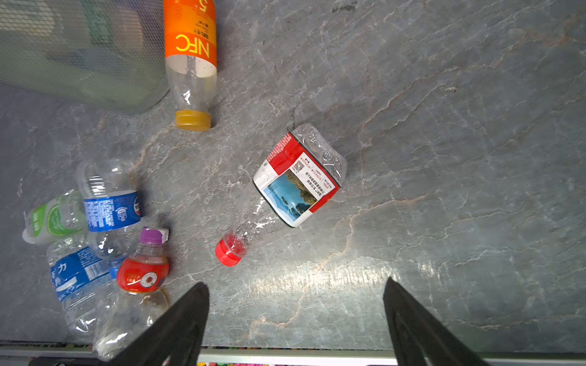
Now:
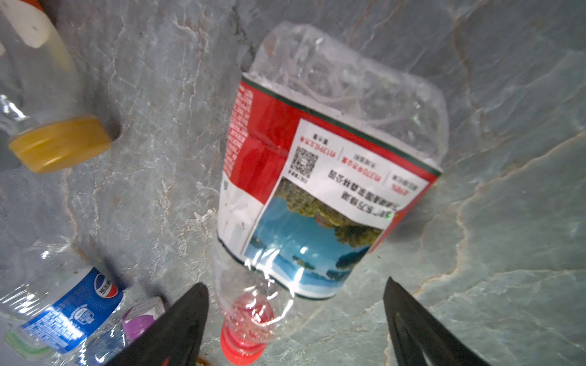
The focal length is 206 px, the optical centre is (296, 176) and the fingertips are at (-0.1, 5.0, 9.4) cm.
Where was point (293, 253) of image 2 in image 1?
[282, 195]
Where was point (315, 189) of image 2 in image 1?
[299, 176]
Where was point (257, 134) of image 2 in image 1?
[285, 151]
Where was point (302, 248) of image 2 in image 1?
[286, 195]
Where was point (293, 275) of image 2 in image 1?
[278, 204]
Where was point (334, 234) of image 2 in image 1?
[300, 192]
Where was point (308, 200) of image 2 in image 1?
[295, 178]
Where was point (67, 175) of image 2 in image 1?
[162, 133]
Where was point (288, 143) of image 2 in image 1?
[296, 158]
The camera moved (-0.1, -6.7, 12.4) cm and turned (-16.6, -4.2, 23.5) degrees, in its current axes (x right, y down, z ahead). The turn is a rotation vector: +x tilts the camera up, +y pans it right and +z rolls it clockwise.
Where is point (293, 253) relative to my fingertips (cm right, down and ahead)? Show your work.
Match in image 1: (282, 195)
Lens distortion: small
Corrected for the turn = (282, 195) rotated by (16.6, 4.2, -23.5) degrees = (293, 137)
Parallax in y = 137 − 253 = -116 px
Pixels from centre = 137 − 176 = -39 px
Depth = (focal length × move down − pixels from centre × move ahead) / parallax = (206 × (-6.7) − (-39) × 12.4) / (-116) = (-1380.2 − (-483.6)) / (-116) = -896.6 / (-116) = 7.7 cm
Right of the camera ≈ -0.1 cm
Down from the camera ≈ 2.7 cm
From the fingertips = (right, down, depth) − fingertips = (-0.1, 2.7, 7.7) − (-0.1, 5.0, 9.4) = (0.0, -2.3, -1.7) cm
Between the fingers? no
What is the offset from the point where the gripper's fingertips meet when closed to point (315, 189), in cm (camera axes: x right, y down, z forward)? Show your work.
Match in image 1: (299, 176)
Lens distortion: small
Corrected for the turn = (299, 176) rotated by (16.6, 4.2, -23.5) degrees = (301, 112)
Parallax in y = 112 − 189 = -77 px
Pixels from centre = 112 − 176 = -64 px
Depth = (focal length × move down − pixels from centre × move ahead) / parallax = (206 × (-6.7) − (-64) × 12.4) / (-77) = (-1380.2 − (-793.6)) / (-77) = -586.6 / (-77) = 7.6 cm
Right of the camera = (x − centre x) × depth / focal length = (315 − 296) × 7.6 / 206 = 0.7 cm
Down from the camera = (y − centre y) × depth / focal length = (189 − 176) × 7.6 / 206 = 0.5 cm
From the fingertips = (right, down, depth) − fingertips = (0.7, 0.5, 7.6) − (-0.1, 5.0, 9.4) = (0.8, -4.5, -1.8) cm
Between the fingers? no
